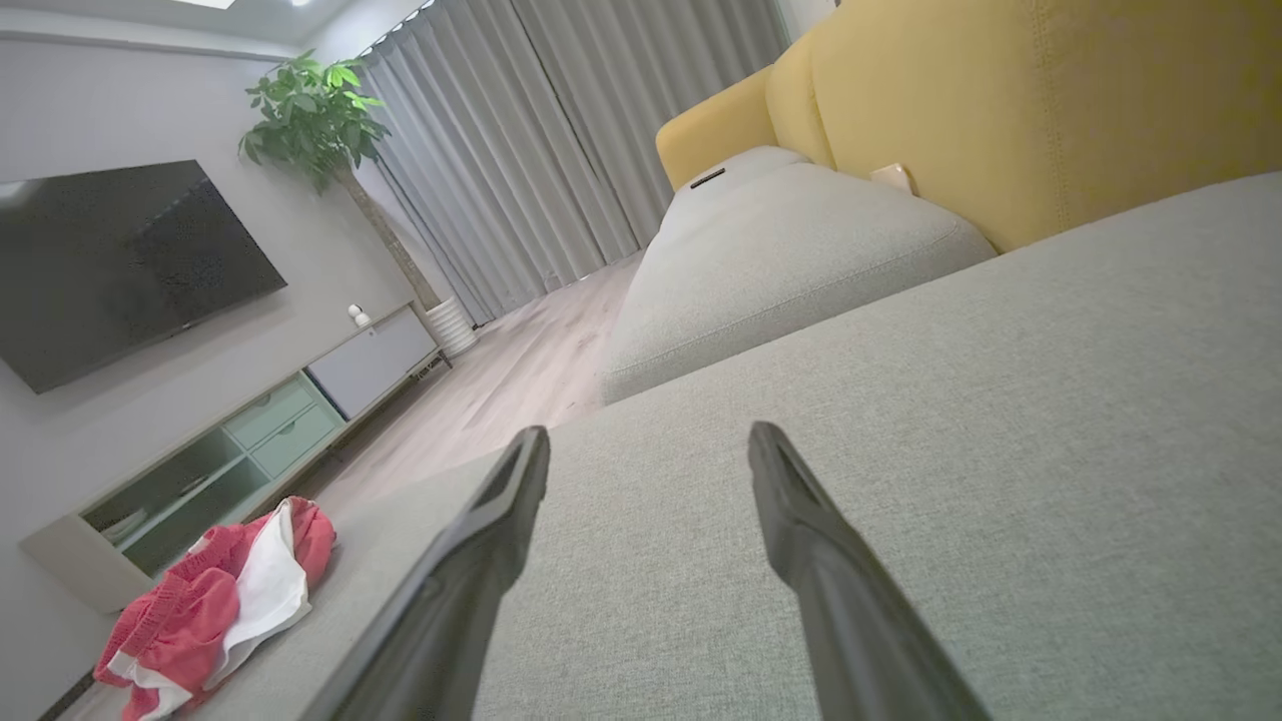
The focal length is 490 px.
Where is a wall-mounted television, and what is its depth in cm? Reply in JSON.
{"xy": [120, 260], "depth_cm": 194.2}
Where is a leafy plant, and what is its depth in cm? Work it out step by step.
Position in the image: (316, 109)
Edges: (248, 157), (363, 92)
Apparent span = sqrt((363 - 248)^2 + (157 - 92)^2) = 132 px
Real span ≈ 77.9 cm
Depth = focal length * real span / apparent span = 490 * 77.9 / 132 = 289.2 cm
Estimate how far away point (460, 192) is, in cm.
382.5
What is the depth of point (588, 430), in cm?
47.0
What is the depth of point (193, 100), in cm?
255.2
